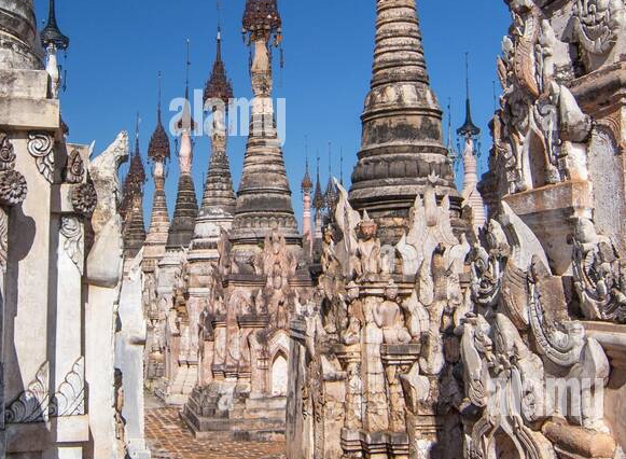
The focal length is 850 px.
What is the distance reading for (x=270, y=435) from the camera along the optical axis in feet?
71.6

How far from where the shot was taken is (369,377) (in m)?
13.8

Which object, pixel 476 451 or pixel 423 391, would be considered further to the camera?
pixel 423 391

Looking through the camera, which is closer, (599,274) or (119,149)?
(599,274)

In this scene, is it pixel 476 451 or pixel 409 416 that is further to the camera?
pixel 409 416

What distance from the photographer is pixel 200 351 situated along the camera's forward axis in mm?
24778

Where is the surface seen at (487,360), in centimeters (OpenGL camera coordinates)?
(154, -116, -790)

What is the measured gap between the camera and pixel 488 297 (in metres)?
8.31

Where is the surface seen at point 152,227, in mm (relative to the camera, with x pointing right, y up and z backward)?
(-7566, 81, -39435)

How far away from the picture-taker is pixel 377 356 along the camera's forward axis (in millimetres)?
13832

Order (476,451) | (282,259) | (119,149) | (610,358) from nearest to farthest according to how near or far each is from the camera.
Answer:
(610,358), (476,451), (119,149), (282,259)

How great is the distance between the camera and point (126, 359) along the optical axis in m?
11.3

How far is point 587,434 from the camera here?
6.68m

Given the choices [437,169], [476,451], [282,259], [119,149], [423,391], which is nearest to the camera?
[476,451]

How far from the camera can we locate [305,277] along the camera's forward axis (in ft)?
84.4

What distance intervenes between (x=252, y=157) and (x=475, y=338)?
823 inches

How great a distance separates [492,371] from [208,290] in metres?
20.0

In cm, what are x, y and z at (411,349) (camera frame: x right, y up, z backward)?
(151, -187, -1377)

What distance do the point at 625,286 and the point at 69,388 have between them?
5.33 meters

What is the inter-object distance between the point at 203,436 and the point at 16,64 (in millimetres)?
14583

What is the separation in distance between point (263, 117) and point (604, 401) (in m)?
23.3

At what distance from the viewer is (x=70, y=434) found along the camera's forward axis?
27.8ft

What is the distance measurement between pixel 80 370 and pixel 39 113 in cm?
269
